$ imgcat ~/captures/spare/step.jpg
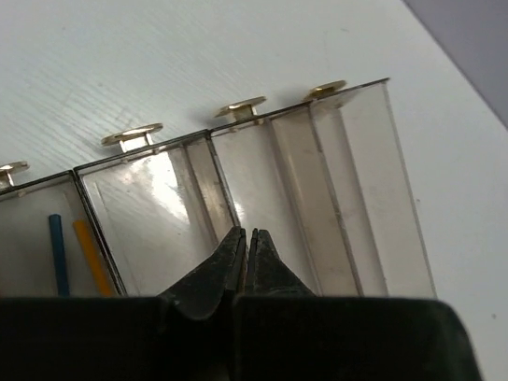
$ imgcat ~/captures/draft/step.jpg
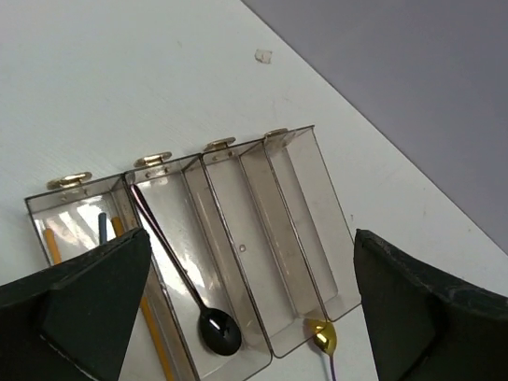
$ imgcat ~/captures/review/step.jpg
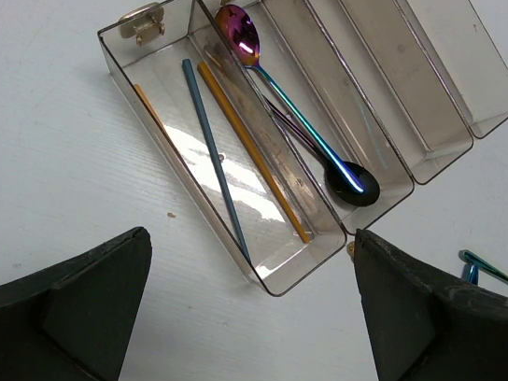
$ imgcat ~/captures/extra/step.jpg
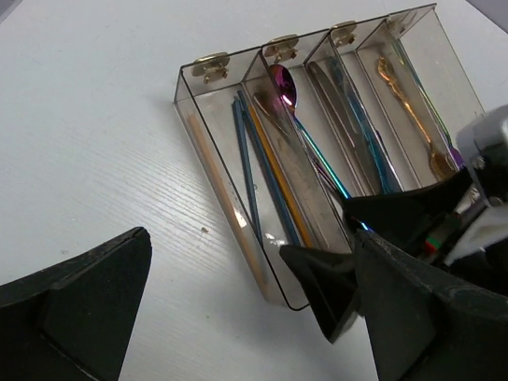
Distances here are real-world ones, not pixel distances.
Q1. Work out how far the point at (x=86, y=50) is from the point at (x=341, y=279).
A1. 31.3cm

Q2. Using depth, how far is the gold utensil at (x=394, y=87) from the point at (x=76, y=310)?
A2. 45.7cm

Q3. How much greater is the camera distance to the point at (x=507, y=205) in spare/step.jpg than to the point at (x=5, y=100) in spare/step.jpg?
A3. 23.2cm

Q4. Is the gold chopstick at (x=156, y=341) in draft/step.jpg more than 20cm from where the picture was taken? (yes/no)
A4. yes

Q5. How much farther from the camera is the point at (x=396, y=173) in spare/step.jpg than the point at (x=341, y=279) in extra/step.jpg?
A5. 8.8cm

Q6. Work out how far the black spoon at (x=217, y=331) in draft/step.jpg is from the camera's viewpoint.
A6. 38.9cm

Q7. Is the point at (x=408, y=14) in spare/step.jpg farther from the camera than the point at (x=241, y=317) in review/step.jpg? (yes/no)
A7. yes

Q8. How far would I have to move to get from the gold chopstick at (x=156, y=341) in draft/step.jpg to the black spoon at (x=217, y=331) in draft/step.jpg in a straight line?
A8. 6.3cm

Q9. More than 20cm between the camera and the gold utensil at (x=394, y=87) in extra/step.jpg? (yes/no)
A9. yes

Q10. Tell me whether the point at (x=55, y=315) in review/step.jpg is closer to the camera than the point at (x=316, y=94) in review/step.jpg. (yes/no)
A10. yes

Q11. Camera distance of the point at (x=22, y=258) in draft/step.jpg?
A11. 33.7cm

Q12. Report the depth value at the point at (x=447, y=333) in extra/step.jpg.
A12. 7.1cm

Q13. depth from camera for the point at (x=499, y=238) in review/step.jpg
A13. 40.0cm

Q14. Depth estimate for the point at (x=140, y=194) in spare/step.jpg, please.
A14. 27.2cm

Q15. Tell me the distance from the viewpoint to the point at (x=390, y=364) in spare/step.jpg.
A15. 3.0cm

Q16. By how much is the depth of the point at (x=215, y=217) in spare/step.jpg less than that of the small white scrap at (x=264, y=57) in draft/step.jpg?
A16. 23.0cm

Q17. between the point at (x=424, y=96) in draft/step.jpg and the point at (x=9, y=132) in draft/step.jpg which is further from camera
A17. the point at (x=424, y=96) in draft/step.jpg

